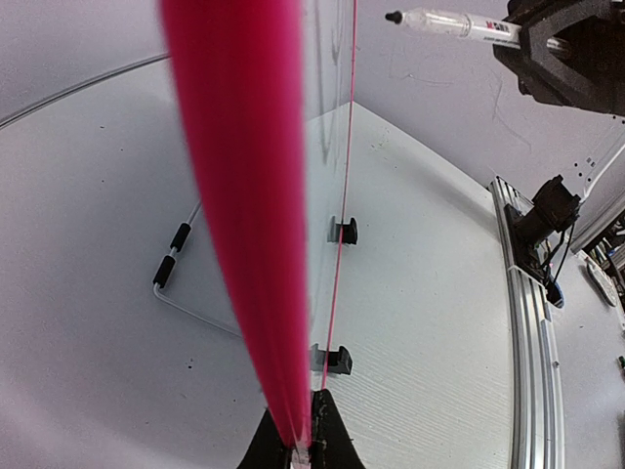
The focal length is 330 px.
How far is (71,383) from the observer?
17.5 cm

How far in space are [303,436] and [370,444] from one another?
8.51 inches

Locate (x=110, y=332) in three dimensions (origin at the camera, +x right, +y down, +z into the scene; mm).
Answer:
(-144, 78, 212)

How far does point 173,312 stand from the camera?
24.5 centimetres

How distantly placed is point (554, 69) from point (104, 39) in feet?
1.892

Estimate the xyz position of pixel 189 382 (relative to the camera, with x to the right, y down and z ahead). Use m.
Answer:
(-0.083, 0.111, 0.214)

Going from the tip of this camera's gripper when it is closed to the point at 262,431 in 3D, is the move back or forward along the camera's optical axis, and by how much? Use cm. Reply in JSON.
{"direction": "back", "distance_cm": 2.3}

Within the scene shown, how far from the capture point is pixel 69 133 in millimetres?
321

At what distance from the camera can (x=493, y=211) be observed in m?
0.611

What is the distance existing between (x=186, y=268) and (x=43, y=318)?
5.14 inches

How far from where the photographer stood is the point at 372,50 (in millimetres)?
621

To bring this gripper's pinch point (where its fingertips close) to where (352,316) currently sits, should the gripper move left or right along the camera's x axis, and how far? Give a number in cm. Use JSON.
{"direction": "right", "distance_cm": 4.5}

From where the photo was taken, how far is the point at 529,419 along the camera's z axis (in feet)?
0.930

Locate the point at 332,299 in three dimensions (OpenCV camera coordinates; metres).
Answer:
(0.027, 0.067, 0.309)

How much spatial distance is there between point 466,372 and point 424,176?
365 millimetres

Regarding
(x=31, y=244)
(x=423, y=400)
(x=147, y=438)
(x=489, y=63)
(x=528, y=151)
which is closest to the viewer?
(x=147, y=438)

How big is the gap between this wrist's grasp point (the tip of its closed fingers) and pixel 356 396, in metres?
0.189

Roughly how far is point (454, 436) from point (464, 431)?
16 mm

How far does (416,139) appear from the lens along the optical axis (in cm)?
71.2

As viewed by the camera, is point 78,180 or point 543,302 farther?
point 543,302

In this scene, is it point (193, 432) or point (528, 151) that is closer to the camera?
point (193, 432)

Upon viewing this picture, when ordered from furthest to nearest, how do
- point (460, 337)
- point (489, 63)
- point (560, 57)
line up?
point (489, 63), point (460, 337), point (560, 57)

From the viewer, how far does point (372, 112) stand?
0.705 meters

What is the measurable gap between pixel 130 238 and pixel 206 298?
0.089 metres

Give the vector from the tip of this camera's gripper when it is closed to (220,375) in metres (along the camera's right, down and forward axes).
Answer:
(-0.063, 0.058, 0.133)

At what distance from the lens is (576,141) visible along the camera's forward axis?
1.876 ft

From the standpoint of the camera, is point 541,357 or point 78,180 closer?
point 78,180
